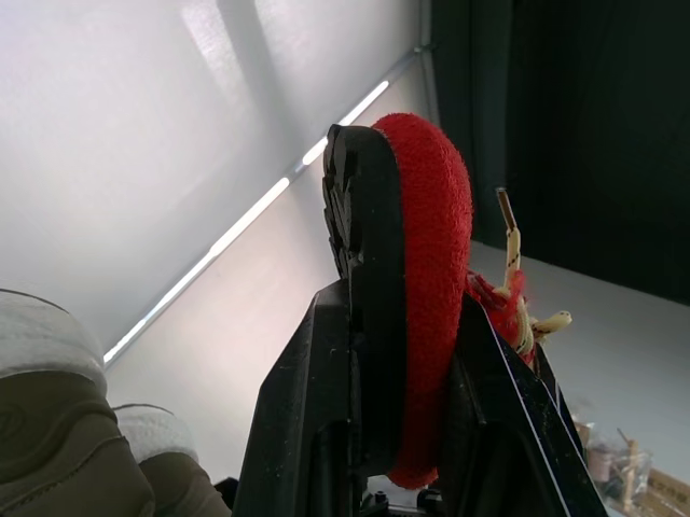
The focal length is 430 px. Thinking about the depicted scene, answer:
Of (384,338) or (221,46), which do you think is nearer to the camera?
(384,338)

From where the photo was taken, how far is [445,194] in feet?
0.225

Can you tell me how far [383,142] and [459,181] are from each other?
0.050ft

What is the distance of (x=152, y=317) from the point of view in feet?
3.703

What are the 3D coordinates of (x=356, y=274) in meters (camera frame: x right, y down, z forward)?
(0.002, 0.003, 0.068)

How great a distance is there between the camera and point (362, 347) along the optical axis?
67mm

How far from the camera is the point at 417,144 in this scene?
0.244ft

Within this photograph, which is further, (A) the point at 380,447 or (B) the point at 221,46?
(B) the point at 221,46

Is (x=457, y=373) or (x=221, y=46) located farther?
(x=221, y=46)

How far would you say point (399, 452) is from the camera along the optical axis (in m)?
0.071

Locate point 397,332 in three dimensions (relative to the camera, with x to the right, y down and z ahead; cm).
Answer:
(0.8, 1.2, 6.7)

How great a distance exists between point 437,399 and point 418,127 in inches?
1.84

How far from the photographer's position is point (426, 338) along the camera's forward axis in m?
0.066

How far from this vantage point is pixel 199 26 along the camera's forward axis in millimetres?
951

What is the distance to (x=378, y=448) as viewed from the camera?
0.231 ft

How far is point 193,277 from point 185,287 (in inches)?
1.32

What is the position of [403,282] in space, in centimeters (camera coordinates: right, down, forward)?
(0.9, 0.4, 6.7)

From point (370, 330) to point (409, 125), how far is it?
0.124 ft

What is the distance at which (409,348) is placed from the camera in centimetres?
6.7
